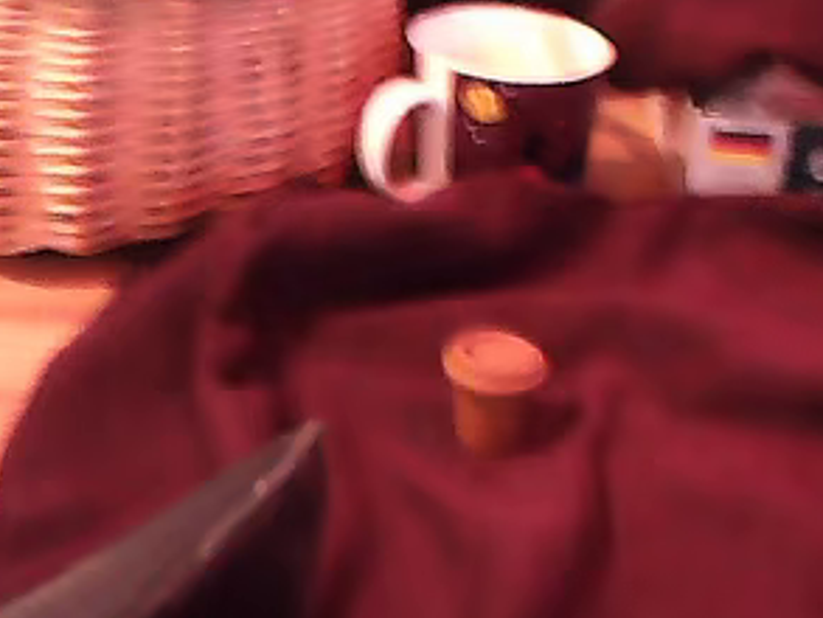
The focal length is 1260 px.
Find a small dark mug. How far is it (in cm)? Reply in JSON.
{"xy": [504, 82], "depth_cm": 48.6}
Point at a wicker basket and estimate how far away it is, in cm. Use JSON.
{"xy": [18, 96], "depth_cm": 42.8}
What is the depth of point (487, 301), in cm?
45.6
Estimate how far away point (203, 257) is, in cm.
42.1
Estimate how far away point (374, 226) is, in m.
0.45
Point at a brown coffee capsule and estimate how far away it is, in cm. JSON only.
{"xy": [498, 369], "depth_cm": 38.1}
